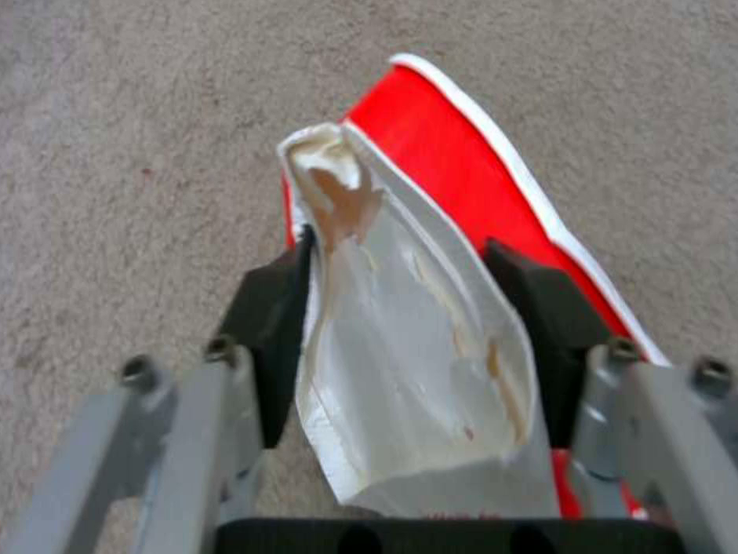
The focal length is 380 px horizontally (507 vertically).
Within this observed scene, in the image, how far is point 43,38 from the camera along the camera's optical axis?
0.615ft

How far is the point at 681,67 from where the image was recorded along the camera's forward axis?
16.4cm

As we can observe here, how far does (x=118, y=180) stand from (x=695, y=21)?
10.21 inches

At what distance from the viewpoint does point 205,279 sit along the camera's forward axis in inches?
5.91

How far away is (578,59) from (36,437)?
244 millimetres

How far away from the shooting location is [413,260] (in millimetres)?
126

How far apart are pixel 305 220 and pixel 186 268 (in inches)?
2.19

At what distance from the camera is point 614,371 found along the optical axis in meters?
0.08

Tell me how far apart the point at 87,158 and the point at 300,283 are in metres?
0.12

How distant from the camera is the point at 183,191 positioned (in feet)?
0.53

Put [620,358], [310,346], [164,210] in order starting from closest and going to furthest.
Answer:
[620,358]
[310,346]
[164,210]

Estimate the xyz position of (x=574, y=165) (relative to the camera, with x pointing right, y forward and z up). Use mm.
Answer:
(84, 156, 34)

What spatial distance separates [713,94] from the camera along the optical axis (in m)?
0.16

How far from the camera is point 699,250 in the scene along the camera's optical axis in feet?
0.47

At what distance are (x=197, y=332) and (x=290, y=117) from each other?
3.08 inches

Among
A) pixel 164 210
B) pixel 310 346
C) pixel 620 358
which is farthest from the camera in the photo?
pixel 164 210

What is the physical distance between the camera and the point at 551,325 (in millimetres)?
92

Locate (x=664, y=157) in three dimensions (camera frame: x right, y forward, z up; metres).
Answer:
(0.120, 0.154, 0.037)

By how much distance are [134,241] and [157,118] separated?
0.04 meters

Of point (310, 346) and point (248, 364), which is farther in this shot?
point (310, 346)

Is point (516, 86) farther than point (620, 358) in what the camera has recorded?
Yes

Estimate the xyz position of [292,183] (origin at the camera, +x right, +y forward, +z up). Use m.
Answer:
(-0.026, 0.128, 0.023)

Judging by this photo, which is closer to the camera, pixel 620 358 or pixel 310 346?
pixel 620 358
